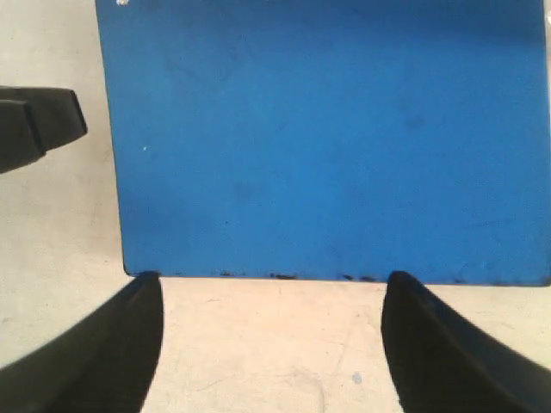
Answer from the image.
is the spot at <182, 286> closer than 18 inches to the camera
yes
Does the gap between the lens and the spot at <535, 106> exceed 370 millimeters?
no
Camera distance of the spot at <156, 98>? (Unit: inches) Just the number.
8.2
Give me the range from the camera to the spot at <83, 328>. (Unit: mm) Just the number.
86
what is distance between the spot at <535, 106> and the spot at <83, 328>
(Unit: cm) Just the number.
16.3
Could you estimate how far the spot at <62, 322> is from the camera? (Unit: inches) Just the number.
10.2
